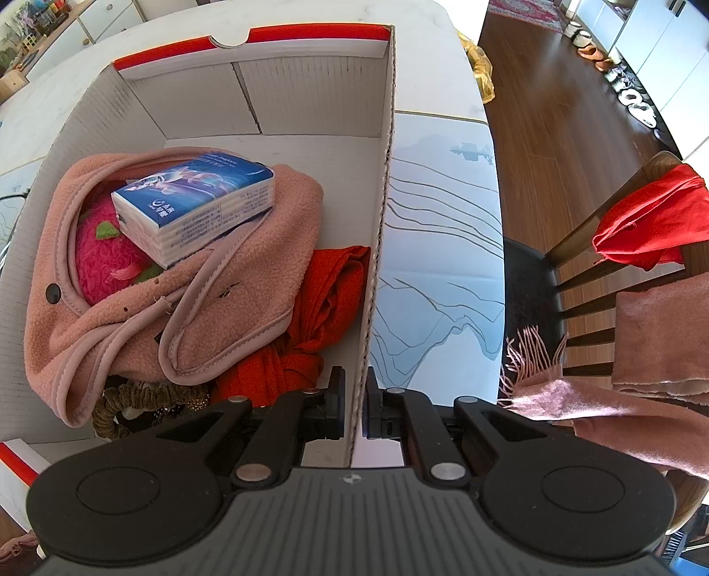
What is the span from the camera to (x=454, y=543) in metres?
0.043

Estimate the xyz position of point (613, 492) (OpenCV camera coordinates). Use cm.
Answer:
(5.0, 3.6, 4.4)

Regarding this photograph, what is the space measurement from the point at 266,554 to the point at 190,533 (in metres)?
0.014

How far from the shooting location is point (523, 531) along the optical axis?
41mm

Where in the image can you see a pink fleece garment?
(248, 283)

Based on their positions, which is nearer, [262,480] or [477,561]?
[477,561]

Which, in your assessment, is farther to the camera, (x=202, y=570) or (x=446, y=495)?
(x=446, y=495)

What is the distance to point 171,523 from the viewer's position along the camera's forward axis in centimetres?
4.2

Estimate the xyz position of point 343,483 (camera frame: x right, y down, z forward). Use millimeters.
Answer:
(-4, 35, 60)

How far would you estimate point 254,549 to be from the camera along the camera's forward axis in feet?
0.135

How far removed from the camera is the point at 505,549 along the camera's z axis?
0.040 metres

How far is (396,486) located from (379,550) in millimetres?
18

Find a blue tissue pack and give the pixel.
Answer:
(194, 199)

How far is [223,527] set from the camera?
4.4 centimetres

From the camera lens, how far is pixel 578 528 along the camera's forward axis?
38mm

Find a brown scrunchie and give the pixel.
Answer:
(129,398)

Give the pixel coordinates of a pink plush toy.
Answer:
(103,262)

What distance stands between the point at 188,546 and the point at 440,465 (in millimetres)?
53

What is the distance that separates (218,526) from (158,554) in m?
0.013

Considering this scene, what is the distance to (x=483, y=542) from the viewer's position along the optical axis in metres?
0.042
